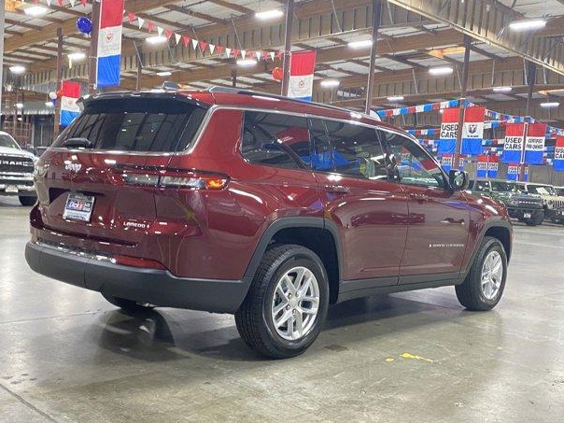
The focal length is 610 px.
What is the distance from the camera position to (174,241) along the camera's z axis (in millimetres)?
3630

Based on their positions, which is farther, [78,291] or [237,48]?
[237,48]

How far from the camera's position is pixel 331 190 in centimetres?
440

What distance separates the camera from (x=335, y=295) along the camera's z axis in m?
4.70

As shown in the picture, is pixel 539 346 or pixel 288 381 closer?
pixel 288 381

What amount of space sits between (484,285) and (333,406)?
346 cm

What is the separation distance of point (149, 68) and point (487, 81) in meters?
15.1

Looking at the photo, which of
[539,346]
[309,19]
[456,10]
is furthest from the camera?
[309,19]

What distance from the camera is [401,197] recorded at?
16.6 feet

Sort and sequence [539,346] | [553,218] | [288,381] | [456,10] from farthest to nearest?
[553,218]
[456,10]
[539,346]
[288,381]

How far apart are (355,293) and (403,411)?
4.69ft

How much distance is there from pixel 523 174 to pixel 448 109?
26.5 feet

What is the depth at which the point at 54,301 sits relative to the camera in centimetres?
544

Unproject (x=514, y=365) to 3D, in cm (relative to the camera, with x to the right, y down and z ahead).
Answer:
(170, 113, 449)

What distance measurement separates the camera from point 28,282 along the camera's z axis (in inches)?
241

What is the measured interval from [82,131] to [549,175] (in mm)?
51882

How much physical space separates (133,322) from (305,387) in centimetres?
181

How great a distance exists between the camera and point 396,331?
5.28 m

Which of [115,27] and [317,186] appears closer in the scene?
[317,186]

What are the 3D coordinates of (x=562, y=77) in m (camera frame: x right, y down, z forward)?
(11.71, -5.57, 25.65)

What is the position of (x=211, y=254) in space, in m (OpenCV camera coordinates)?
(-0.43, 0.26, 3.71)

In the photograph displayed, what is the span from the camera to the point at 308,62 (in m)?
17.3

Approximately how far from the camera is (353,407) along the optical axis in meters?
3.43
